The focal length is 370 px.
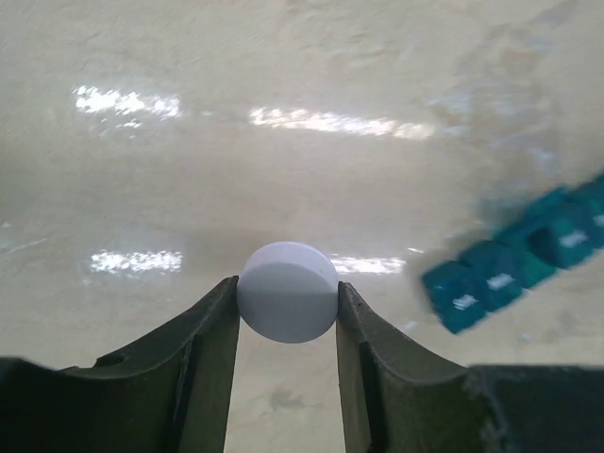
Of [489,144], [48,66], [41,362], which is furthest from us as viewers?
[489,144]

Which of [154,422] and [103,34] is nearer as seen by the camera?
[154,422]

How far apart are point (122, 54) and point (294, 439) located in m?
0.259

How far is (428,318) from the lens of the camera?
0.254 metres

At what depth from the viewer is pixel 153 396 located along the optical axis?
6.4cm

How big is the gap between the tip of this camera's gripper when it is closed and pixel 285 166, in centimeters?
9.1

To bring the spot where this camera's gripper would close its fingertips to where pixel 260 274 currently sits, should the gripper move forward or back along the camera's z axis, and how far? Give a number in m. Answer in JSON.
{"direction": "back", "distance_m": 0.018}

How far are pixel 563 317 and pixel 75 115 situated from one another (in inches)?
13.83

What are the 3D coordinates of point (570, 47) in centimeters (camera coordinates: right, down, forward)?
(17.0, -11.8, 23.6)

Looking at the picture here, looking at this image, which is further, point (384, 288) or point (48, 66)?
point (384, 288)

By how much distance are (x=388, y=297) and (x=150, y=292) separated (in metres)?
0.149

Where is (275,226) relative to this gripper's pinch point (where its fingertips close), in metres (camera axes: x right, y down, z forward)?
(-0.012, -0.026, 0.073)

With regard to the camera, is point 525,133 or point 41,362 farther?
point 525,133

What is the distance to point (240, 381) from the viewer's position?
0.772 feet

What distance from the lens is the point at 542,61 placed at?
234 mm

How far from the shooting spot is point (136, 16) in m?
0.187

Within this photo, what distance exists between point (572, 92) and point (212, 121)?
23.5cm

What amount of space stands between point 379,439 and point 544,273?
0.228m

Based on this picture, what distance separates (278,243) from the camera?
13.5cm

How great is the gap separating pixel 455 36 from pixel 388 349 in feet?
0.698

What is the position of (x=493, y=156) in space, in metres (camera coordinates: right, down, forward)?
(0.122, -0.048, 0.240)

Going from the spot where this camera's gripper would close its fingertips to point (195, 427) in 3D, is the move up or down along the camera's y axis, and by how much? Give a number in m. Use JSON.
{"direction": "down", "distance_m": 0.024}

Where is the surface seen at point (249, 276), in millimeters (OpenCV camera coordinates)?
(-21, 16, 131)

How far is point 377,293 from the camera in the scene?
0.242 meters

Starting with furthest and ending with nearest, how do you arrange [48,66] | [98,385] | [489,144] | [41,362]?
1. [489,144]
2. [41,362]
3. [48,66]
4. [98,385]

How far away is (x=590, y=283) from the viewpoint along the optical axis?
10.84 inches

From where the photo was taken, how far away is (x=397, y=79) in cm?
21.9
